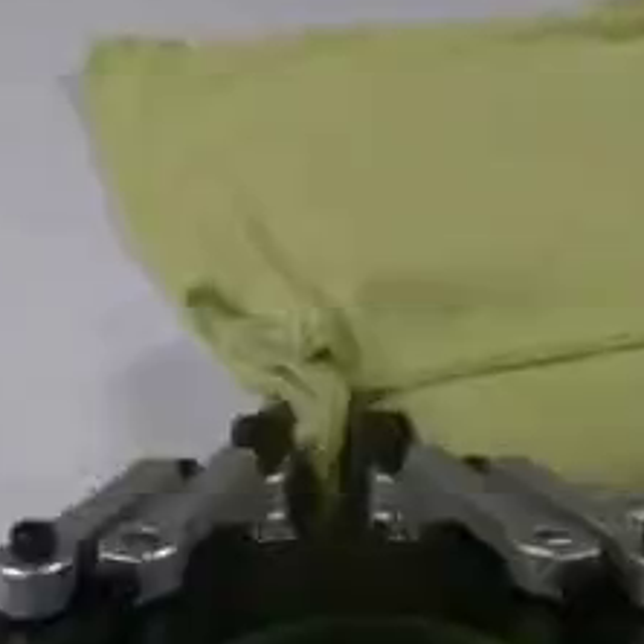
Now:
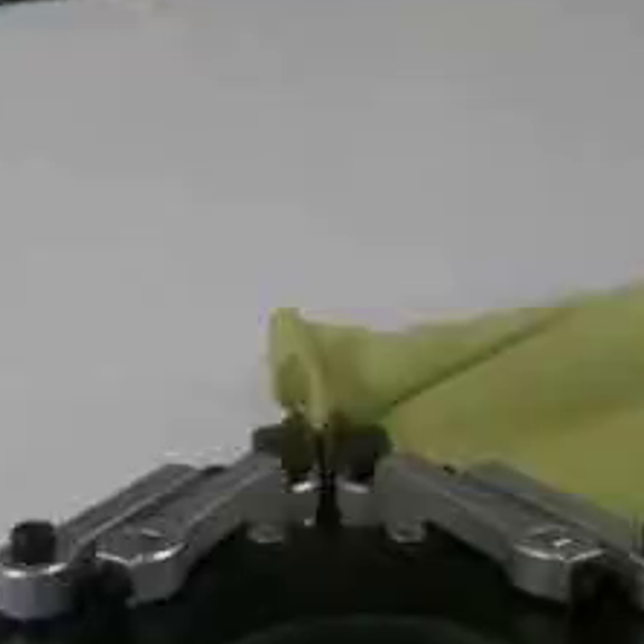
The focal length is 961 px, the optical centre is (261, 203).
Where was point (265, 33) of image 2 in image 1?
out of view
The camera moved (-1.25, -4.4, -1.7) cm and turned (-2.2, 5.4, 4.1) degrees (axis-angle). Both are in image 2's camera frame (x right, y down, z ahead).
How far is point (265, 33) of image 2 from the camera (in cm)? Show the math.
Same point in image 1: out of view, so can't triangulate
Depth ~ 54.1 cm
